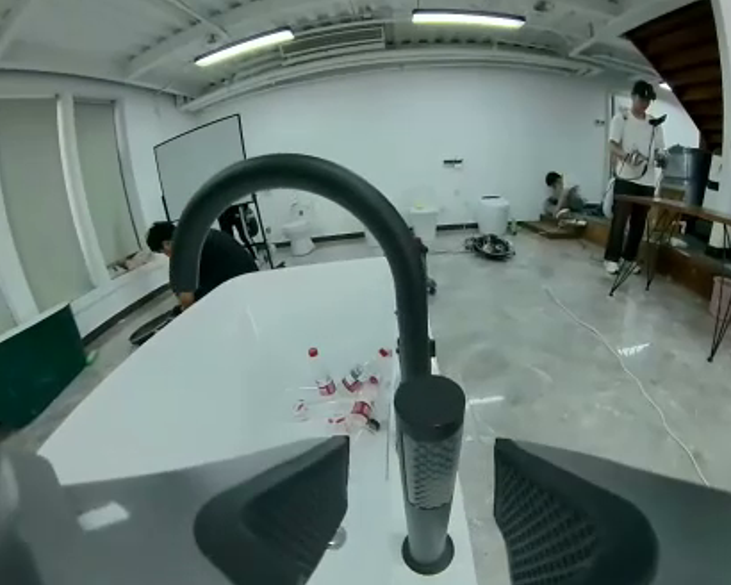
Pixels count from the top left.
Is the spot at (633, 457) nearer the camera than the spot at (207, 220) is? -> No
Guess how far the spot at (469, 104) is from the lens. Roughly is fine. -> 341 cm
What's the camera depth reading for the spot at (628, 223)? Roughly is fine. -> 173 cm
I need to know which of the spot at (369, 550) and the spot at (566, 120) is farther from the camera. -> The spot at (566, 120)
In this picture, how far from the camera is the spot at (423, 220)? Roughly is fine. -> 367 cm
